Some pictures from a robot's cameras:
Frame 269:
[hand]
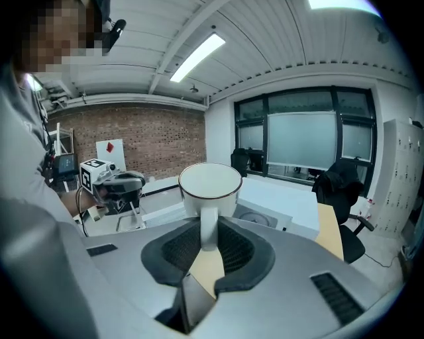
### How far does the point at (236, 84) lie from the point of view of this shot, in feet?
6.9 ft.

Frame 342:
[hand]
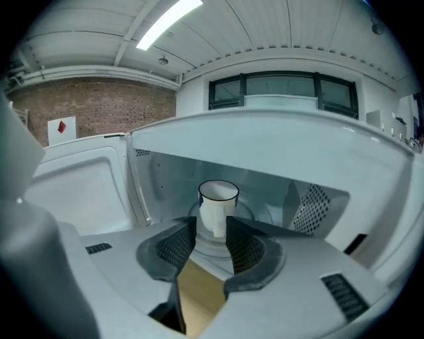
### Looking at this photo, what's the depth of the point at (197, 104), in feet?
7.8 ft.

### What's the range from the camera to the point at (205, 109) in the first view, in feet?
9.9 ft.

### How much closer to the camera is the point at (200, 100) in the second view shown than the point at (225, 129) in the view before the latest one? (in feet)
1.8 ft.

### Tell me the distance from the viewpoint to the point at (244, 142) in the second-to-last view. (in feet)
9.2 ft.

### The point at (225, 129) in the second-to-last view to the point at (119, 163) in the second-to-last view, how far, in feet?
9.1 ft.

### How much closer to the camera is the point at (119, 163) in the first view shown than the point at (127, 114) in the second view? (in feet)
0.8 ft.

